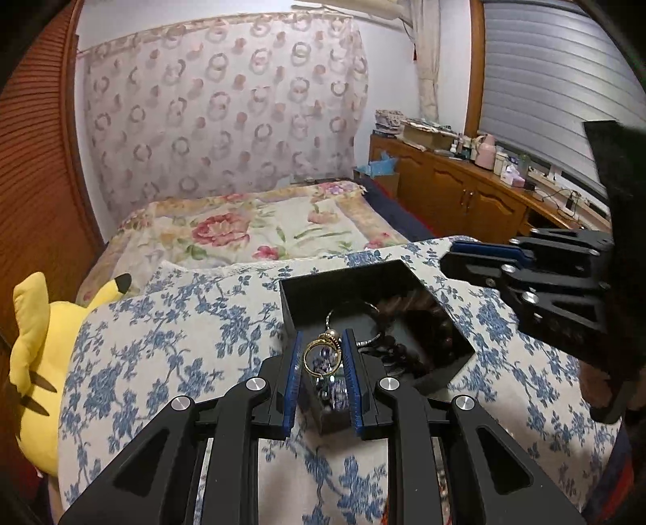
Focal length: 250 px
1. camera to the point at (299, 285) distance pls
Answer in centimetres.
About 22.6 centimetres.
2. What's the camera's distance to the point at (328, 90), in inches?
About 62.7 inches.
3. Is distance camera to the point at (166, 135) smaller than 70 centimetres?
nope
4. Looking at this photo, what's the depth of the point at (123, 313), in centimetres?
24.1 centimetres from the camera.
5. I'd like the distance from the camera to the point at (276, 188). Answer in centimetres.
200.1 centimetres, roughly.
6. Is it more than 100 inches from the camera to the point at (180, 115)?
nope
